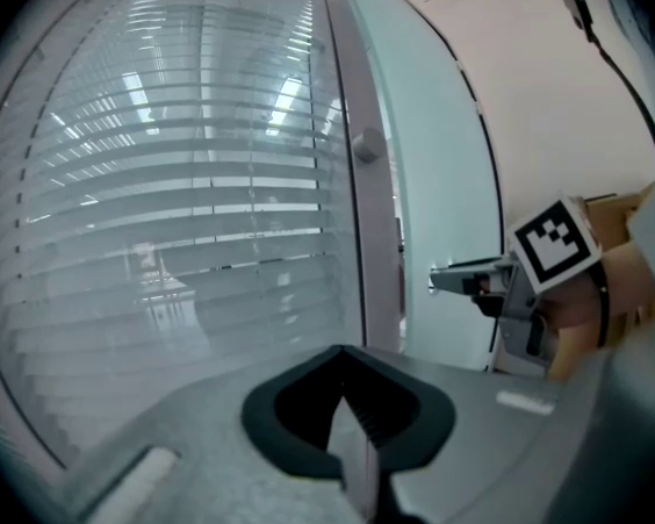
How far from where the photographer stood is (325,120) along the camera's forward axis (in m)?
0.139

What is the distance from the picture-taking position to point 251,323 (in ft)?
0.410

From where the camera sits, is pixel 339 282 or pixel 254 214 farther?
pixel 339 282

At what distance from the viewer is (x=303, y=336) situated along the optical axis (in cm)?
14.8

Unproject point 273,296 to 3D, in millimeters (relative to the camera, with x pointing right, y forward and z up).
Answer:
(-42, 132, -27)

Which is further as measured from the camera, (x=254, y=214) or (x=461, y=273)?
(x=461, y=273)

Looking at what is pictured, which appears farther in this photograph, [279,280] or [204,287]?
[279,280]

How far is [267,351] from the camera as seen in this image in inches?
5.51

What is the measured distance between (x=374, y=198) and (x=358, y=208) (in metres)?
0.021

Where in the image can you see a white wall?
(546, 105)

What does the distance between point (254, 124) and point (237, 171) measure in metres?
0.043

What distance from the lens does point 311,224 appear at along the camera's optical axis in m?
0.143

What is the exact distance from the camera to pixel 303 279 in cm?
14.3

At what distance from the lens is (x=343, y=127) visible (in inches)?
5.35

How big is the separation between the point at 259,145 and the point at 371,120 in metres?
0.109

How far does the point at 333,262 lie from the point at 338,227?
0.031m

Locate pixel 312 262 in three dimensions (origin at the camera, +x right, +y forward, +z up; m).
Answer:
(-0.012, 0.145, 0.000)

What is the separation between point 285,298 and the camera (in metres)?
0.136
